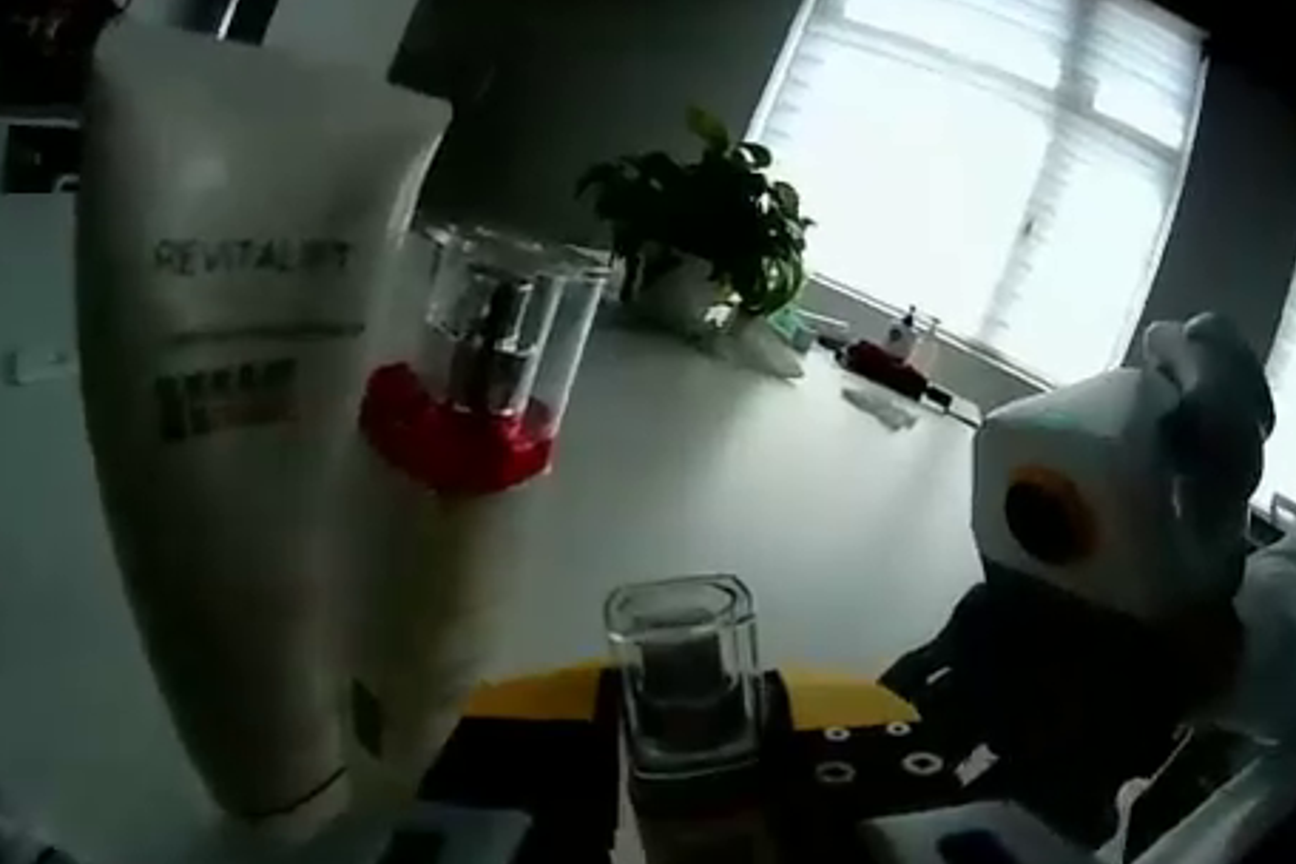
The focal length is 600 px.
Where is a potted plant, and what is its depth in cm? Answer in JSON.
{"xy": [706, 237], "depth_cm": 89.1}
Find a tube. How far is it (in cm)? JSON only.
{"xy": [251, 174], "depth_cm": 5.7}
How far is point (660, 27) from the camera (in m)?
2.40
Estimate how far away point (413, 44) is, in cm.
252.4
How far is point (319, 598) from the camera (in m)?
0.09
